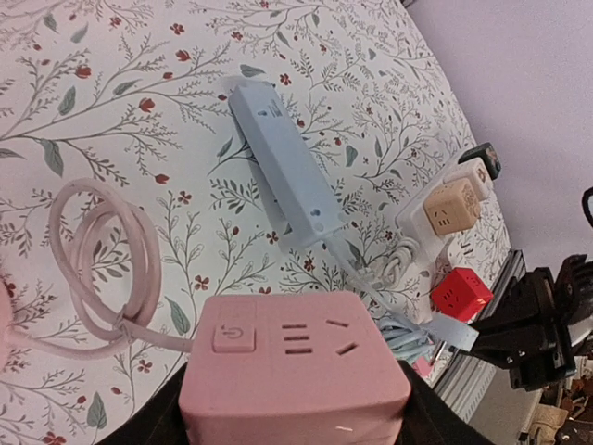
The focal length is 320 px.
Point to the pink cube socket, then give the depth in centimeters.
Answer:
(293, 367), 7.7 centimeters

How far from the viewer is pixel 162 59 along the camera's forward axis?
0.906ft

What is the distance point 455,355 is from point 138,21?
0.645 m

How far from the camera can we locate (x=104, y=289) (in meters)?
0.214

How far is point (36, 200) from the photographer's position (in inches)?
7.63

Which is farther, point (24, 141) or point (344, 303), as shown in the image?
point (24, 141)

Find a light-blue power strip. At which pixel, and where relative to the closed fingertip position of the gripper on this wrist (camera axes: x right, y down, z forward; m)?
(283, 168), offset (-0.010, -0.098, 0.192)

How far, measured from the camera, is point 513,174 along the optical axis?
0.652m

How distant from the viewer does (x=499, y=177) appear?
68.5 cm

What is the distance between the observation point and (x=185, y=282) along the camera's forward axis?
252 mm

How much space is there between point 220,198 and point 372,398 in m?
0.242

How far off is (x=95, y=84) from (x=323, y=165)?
0.259m

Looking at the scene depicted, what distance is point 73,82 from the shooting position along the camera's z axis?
0.731 feet

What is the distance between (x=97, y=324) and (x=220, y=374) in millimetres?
178

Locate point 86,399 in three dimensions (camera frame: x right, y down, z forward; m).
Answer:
(-0.163, 0.142, 0.184)

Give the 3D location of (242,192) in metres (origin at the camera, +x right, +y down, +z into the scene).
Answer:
(-0.049, -0.025, 0.299)

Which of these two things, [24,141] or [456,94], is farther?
[456,94]

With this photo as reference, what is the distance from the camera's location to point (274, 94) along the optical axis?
318mm

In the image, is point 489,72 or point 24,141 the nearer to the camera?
point 24,141
